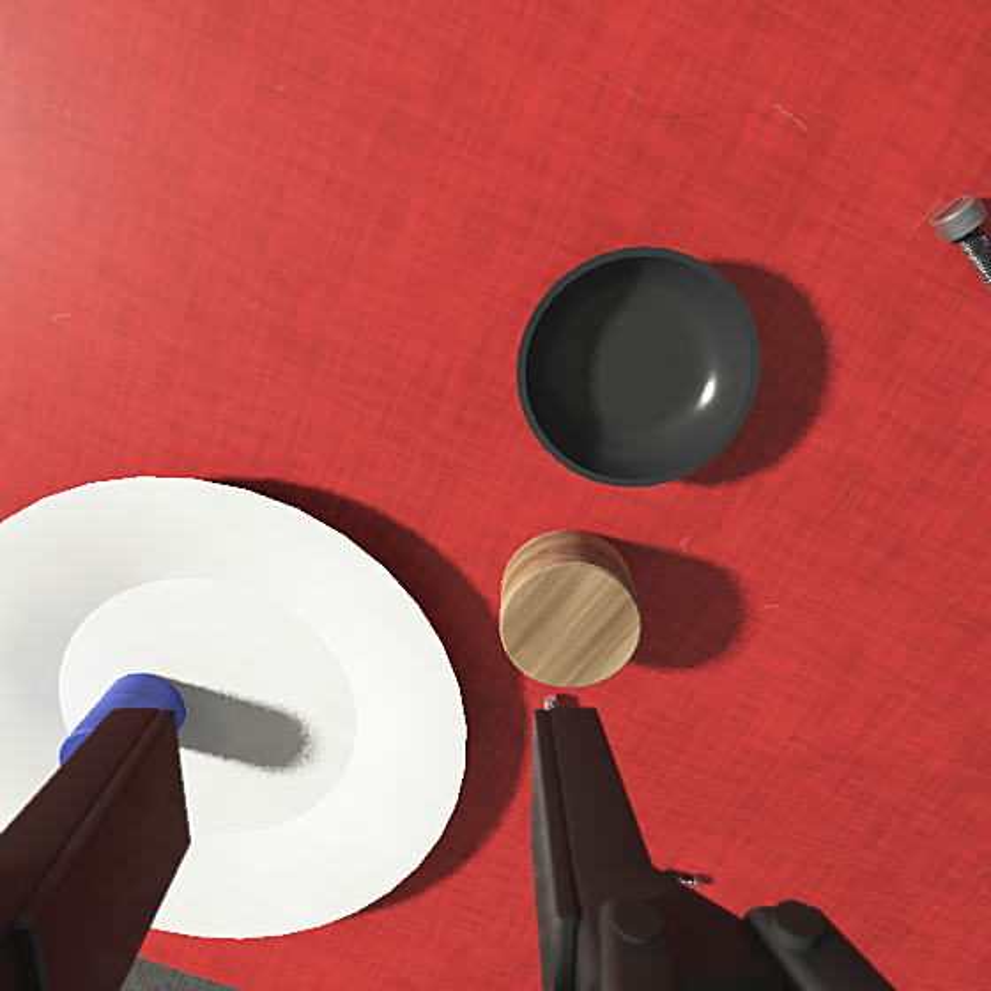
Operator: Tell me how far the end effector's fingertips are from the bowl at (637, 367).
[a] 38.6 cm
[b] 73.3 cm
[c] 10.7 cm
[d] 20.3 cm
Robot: [d] 20.3 cm
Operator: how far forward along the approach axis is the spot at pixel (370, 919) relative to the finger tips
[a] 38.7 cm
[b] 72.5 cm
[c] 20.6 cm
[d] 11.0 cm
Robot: [c] 20.6 cm
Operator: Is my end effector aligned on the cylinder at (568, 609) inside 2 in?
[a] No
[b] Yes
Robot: [a] No
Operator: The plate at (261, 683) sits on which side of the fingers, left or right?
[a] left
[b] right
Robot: [a] left
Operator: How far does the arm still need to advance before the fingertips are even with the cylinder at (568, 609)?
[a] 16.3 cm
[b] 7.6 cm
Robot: [a] 16.3 cm
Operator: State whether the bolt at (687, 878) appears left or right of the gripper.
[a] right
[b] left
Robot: [a] right
